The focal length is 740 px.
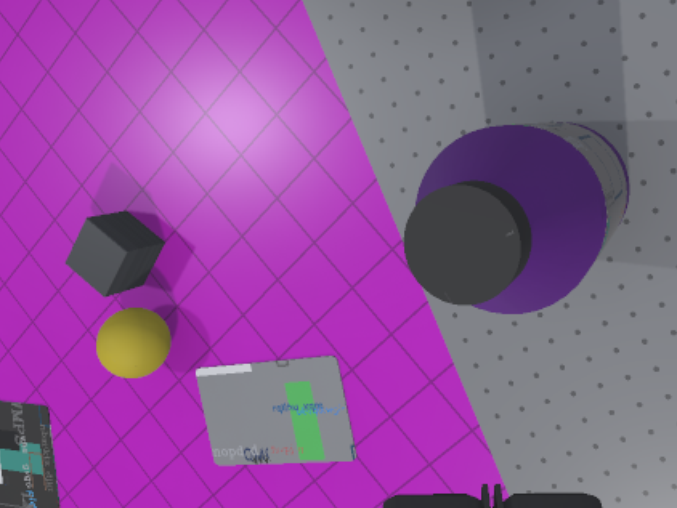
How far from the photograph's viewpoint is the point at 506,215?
173mm

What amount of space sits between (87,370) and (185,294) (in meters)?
0.087

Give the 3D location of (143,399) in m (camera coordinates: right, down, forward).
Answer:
(-0.107, 0.080, 0.431)

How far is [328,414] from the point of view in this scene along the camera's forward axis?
1.241 feet

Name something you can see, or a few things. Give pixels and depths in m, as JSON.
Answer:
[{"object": "bottle", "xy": [518, 218], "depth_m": 0.176}, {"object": "ball", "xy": [133, 343], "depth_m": 0.385}, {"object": "card", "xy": [276, 412], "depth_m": 0.392}]

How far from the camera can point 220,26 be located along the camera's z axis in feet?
1.206

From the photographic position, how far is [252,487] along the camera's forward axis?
408mm

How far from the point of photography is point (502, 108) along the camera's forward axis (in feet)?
1.024

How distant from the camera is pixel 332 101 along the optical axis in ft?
1.141

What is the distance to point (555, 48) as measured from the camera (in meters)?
0.298

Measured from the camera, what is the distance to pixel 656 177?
28.9 cm

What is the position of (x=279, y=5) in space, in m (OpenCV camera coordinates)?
(-0.028, -0.119, 0.351)
